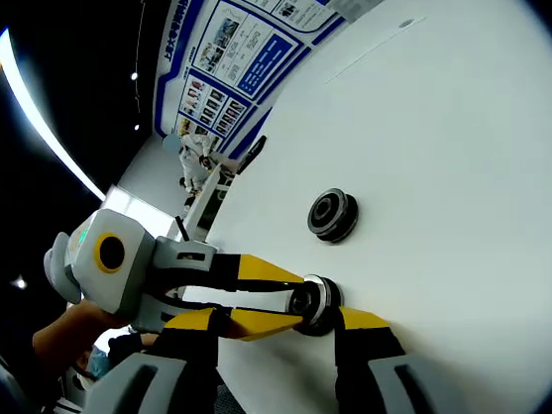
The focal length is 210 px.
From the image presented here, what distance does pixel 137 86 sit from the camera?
2.511 metres

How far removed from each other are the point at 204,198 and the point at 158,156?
278.3cm

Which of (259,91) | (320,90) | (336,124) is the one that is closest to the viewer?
(336,124)

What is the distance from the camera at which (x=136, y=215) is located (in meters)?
3.444

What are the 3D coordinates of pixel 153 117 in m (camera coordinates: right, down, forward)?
(-2.461, -1.816, 3.410)

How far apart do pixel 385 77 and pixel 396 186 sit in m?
0.188

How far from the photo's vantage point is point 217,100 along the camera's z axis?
2731 millimetres

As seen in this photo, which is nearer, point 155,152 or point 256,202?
point 256,202

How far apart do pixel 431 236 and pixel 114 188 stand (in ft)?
15.373

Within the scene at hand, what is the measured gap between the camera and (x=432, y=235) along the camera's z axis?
3.71 inches

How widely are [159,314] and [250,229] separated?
234 millimetres

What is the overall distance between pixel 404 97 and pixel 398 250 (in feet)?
0.529

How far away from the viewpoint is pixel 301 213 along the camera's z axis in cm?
23.3

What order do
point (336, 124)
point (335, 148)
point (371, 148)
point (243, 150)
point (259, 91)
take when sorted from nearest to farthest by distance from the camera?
point (371, 148) < point (335, 148) < point (336, 124) < point (259, 91) < point (243, 150)

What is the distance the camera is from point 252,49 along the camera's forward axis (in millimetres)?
1869

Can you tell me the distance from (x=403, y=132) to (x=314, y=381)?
0.207 metres

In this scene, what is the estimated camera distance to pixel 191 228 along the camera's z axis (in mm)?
1942

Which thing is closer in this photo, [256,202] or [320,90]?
[256,202]

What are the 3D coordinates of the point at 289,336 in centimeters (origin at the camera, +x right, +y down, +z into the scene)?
(1.1, 10.5, 14.6)

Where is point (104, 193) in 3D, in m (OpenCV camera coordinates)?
(-3.473, -0.297, 3.198)

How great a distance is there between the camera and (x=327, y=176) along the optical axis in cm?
22.5

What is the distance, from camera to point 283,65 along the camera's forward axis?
2.005 m
